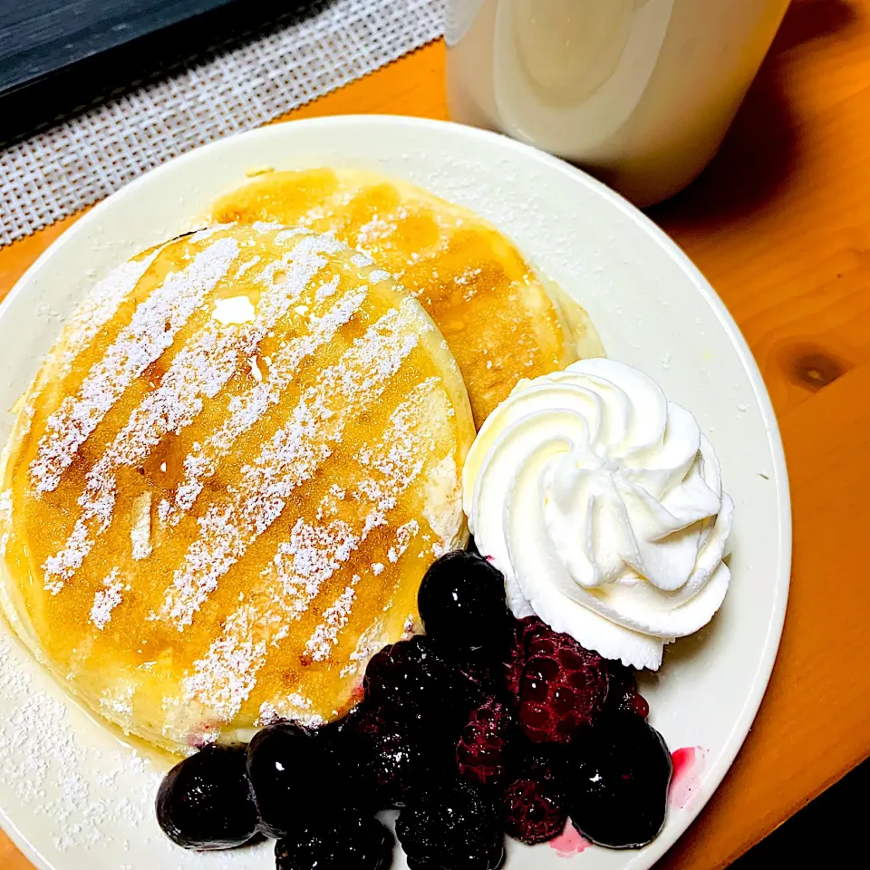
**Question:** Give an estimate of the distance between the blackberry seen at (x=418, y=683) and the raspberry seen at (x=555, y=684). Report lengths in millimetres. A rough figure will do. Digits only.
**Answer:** 26

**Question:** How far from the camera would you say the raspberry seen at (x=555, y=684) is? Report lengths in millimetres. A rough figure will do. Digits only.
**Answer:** 246

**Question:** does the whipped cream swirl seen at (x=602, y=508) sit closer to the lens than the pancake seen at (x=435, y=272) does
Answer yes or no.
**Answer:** yes

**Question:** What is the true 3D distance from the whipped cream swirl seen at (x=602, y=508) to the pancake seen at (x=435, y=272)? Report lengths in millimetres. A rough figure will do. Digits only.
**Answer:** 74

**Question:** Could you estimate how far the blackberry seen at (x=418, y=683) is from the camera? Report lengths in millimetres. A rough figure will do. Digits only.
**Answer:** 248

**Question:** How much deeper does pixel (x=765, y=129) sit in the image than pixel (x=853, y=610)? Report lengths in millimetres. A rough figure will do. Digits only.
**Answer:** 55

